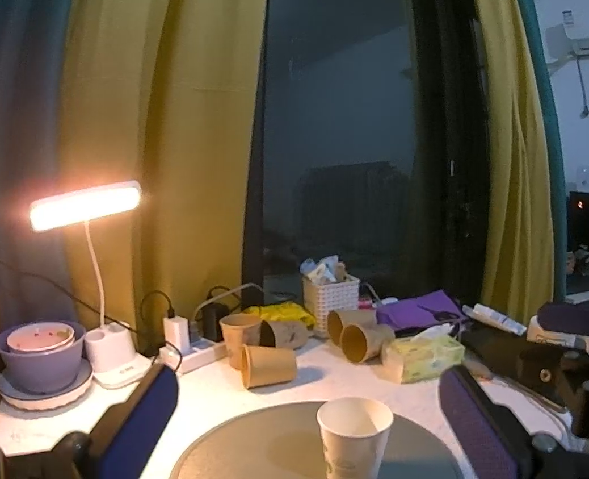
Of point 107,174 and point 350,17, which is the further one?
point 350,17

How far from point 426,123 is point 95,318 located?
4.250 ft

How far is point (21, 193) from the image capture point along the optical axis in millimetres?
443

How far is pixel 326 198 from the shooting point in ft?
3.345

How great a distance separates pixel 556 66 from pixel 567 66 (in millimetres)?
81

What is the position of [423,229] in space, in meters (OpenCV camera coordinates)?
(0.504, -0.045, 1.307)

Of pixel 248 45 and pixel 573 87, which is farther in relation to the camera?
pixel 573 87

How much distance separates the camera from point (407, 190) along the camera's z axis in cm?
128.0

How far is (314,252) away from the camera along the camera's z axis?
3.271ft

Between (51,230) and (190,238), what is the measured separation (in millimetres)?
260

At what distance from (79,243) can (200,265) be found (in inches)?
9.32

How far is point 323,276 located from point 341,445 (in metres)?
0.471

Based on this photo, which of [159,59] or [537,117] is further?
[537,117]

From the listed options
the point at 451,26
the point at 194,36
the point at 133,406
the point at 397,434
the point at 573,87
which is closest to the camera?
the point at 133,406

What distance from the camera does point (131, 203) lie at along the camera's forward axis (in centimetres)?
44.2

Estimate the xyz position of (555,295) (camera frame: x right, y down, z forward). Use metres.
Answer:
(0.948, 0.176, 0.993)

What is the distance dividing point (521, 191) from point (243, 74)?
1023 mm

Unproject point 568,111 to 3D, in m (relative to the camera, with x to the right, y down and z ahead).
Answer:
(1.620, -0.826, 1.506)

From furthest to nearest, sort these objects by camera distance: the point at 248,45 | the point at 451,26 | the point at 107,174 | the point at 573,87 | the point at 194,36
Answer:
1. the point at 573,87
2. the point at 451,26
3. the point at 248,45
4. the point at 194,36
5. the point at 107,174

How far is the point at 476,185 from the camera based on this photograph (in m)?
1.155

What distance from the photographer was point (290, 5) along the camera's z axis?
89.3 centimetres

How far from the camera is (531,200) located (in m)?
1.062

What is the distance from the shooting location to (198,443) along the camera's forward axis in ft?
1.177
